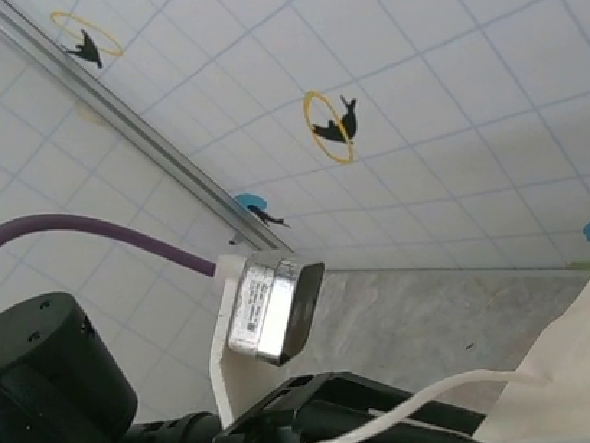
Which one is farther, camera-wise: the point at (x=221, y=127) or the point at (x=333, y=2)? the point at (x=221, y=127)
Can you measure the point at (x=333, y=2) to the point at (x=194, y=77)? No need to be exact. 25 centimeters
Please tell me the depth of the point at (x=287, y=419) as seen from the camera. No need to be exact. 21 centimeters
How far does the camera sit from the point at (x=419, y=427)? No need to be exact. 21 centimeters
